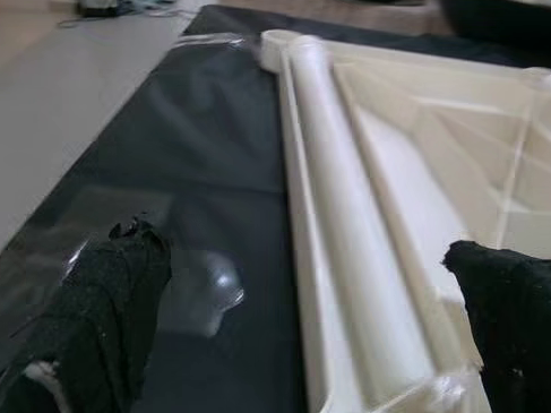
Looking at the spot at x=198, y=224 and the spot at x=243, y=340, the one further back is the spot at x=198, y=224.
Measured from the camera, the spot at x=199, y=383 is 7.1 inches away.
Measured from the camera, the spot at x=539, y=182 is 12.5 inches away.
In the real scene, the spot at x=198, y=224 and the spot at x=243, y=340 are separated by 3.3 inches, point to point.
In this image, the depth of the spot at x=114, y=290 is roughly 3.0 inches.
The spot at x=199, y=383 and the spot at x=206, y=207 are 4.6 inches apart.
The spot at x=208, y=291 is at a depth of 8.7 inches.
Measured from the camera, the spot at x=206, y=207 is 10.9 inches away.
